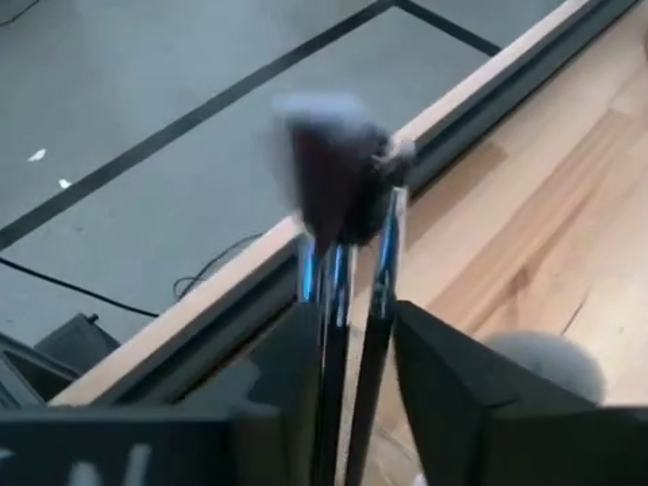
The dark bristle tuft @ (332, 170) or the spot at pixel (454, 250): which one is nearer the camera?

dark bristle tuft @ (332, 170)

The spot at pixel (188, 38) or the spot at pixel (423, 423): which one is nearer the camera?

spot at pixel (423, 423)

The spot at pixel (482, 226) or the spot at pixel (174, 45): which one is nearer the camera?

spot at pixel (482, 226)

The spot at pixel (608, 74) or the spot at pixel (367, 135): which one is nearer the camera?

spot at pixel (367, 135)

Next, the distance between the dark bristle tuft @ (332, 170) and the spot at pixel (174, 45). (in cm) No need to be exact. Number only.

181

distance the spot at pixel (188, 38) and the spot at pixel (454, 250)
(in cm) No need to be exact. Number only.

174

